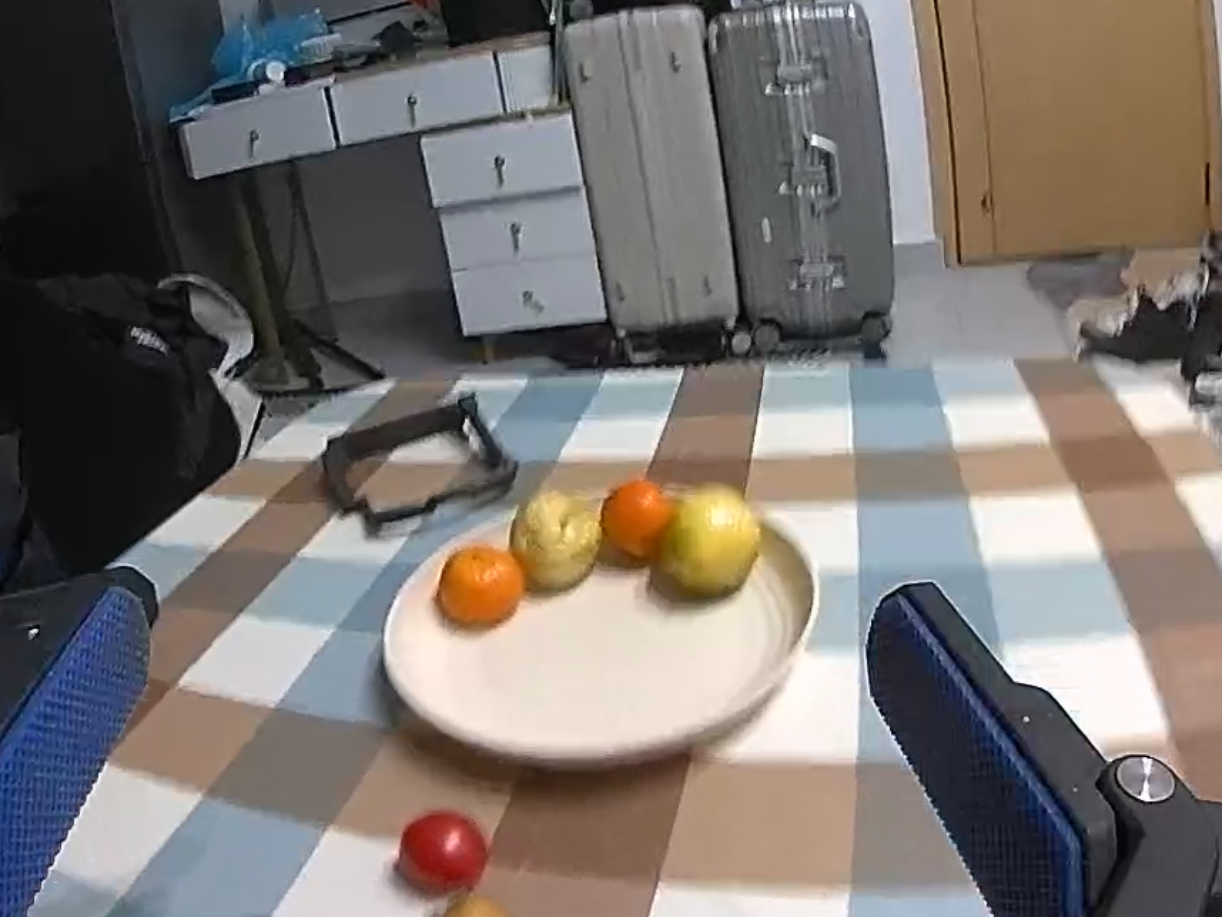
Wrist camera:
How much is the width of the green-yellow fruit at (709,545) in centimetres? -> 4.5
Calculate the distance from the green-yellow fruit at (709,545) to the plate at (606,673). Answer in centimetres. -> 7.6
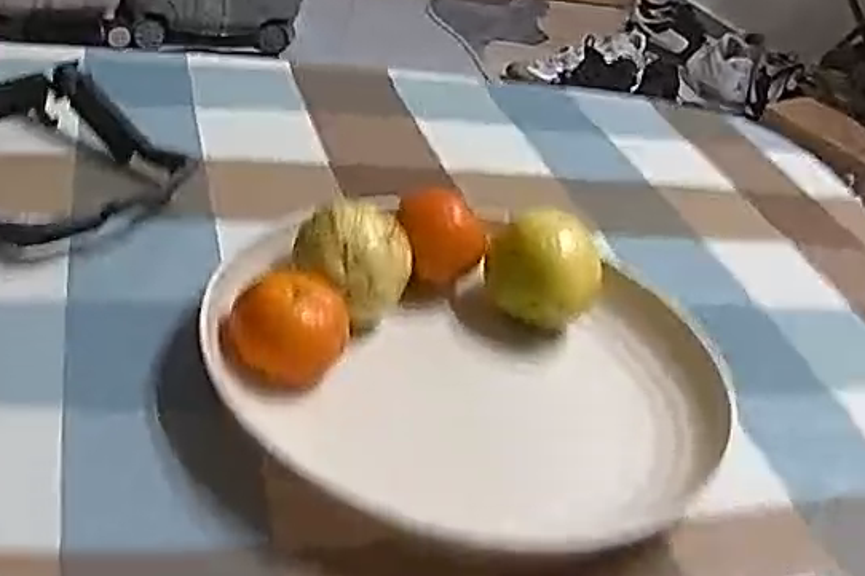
How much is the width of the smooth green-yellow fruit at (543,262) in centimetres? -> 4.9
Calculate the distance from the smooth green-yellow fruit at (543,262) to the white plate at (463,426). Answer in centimetres. -> 7.8
